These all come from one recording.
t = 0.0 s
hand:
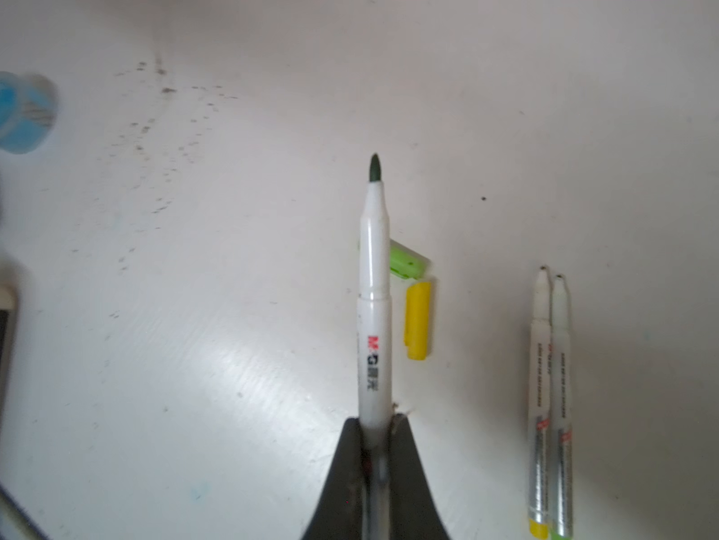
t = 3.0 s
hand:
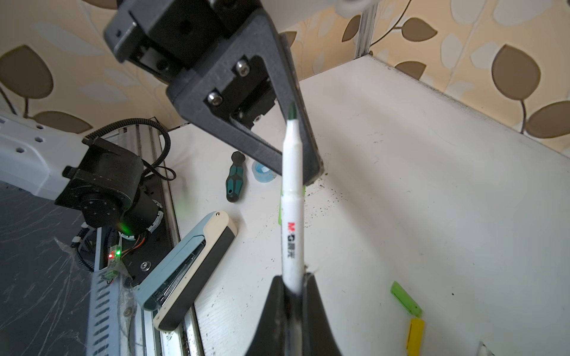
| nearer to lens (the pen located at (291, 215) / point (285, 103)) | pen located at (291, 215) |
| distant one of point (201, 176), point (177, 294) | point (201, 176) |
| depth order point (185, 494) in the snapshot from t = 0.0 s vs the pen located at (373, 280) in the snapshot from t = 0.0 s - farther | point (185, 494) in the snapshot from t = 0.0 s |
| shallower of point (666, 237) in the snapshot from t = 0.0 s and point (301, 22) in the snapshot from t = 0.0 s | point (666, 237) in the snapshot from t = 0.0 s |
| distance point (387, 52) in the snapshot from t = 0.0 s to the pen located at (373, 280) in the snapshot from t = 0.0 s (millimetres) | 190 |
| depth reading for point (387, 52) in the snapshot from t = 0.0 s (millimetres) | 207 |
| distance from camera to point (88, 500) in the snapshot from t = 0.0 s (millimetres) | 199 |
